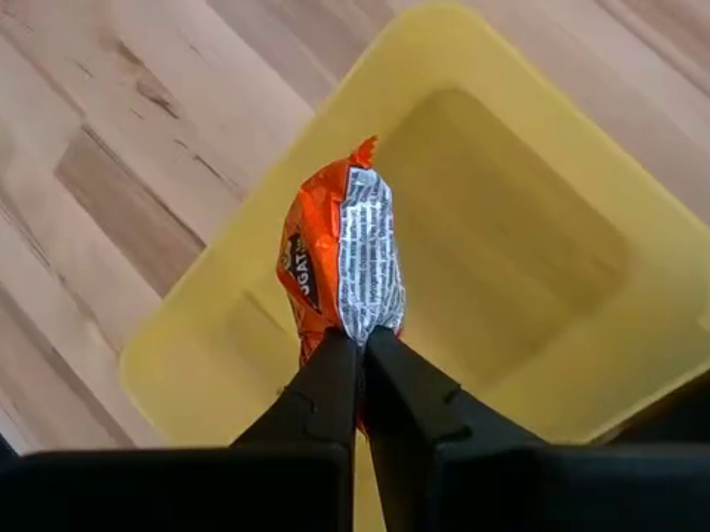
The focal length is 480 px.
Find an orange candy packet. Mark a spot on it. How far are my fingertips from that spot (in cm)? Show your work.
Where the fingertips would meet: pixel (366, 347), depth ≈ 10.9 cm
Orange candy packet: pixel (340, 266), depth ≈ 10.6 cm
Ahead = object depth - fingertip depth = 10.6 - 10.9 = -0.3 cm
Right of the fingertips ≈ -0.6 cm
Down from the fingertips ≈ -1.8 cm
Distance = √(ahead² + right² + down²) = √((-0.3)² + (-0.6)² + (-1.8)²) = 1.9 cm
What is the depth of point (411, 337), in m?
0.22
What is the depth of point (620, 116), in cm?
17.5
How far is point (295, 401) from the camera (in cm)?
7.0
